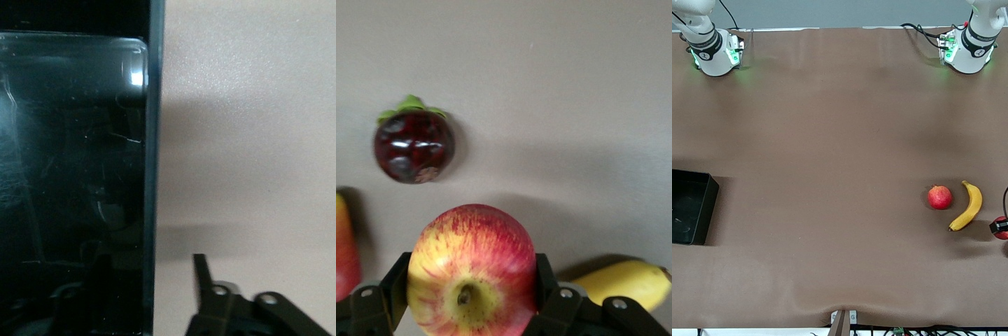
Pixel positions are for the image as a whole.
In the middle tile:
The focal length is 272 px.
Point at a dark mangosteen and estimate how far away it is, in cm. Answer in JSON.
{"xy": [413, 146], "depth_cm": 19.0}
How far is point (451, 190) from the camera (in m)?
0.24
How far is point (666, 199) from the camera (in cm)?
23.2
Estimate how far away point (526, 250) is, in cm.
14.1
